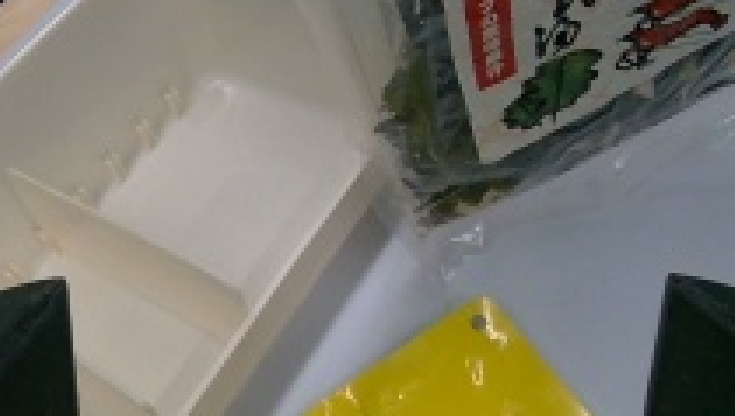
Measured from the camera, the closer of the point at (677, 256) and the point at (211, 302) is the point at (211, 302).
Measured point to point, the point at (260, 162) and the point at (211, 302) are 11cm apart.
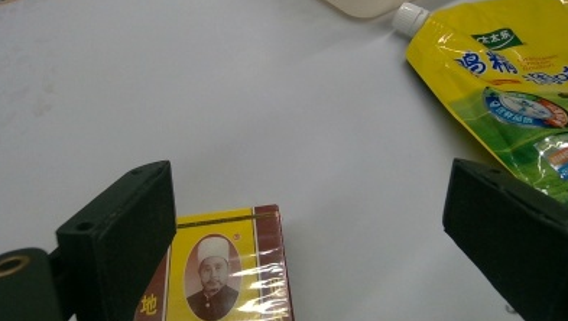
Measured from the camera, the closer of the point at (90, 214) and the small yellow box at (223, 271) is the point at (90, 214).
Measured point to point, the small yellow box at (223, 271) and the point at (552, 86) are 22cm apart.
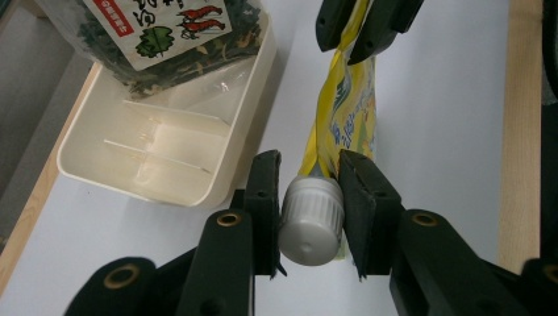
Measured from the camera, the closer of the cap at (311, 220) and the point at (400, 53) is the cap at (311, 220).
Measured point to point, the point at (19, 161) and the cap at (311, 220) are 169cm apart.
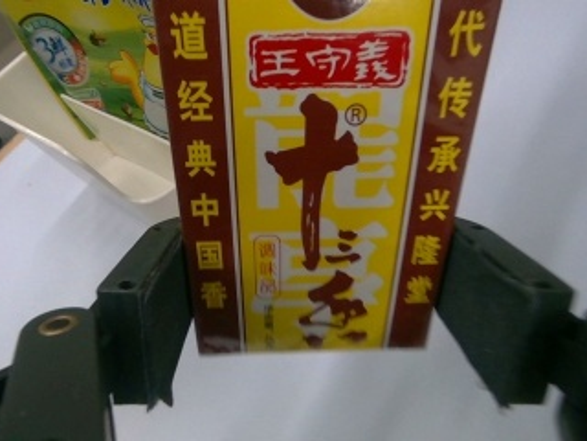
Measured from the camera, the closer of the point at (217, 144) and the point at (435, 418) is the point at (217, 144).
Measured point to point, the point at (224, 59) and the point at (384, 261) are 5cm apart.
